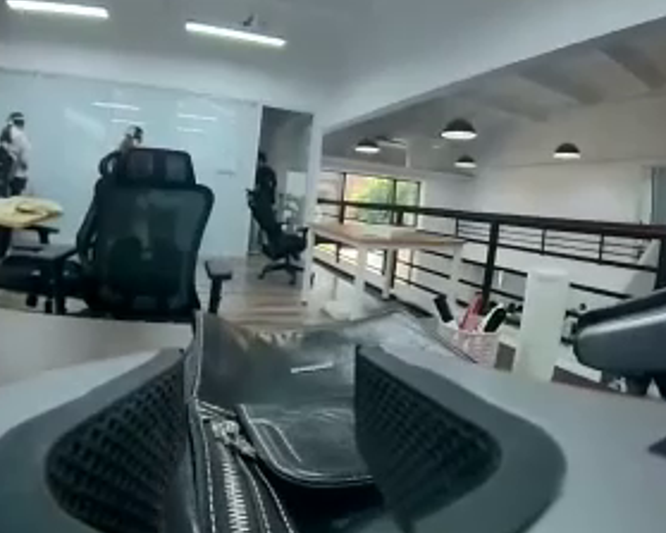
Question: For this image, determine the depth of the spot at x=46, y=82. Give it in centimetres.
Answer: 355.7 cm

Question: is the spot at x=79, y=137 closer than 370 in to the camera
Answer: yes

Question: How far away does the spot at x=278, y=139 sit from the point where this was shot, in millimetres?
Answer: 5433 mm

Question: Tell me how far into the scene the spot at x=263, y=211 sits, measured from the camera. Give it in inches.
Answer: 154.4 in

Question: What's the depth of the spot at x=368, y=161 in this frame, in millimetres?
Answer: 6509 mm

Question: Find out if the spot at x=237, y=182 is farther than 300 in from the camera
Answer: no

